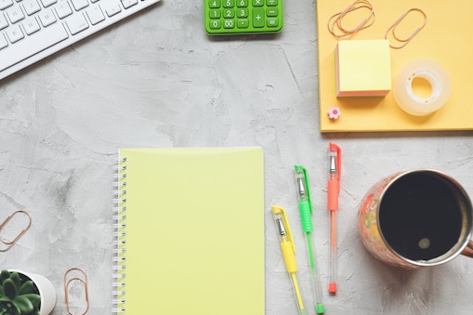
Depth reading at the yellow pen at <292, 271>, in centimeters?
~61.6 cm

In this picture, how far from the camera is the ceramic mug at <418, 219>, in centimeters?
~56.6 cm

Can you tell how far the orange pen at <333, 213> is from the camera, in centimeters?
~62.0 cm

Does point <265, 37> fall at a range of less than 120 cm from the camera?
yes

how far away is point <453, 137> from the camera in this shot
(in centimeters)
~62.6 cm

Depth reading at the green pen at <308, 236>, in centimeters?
~62.2 cm

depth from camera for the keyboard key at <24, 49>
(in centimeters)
~63.0 cm

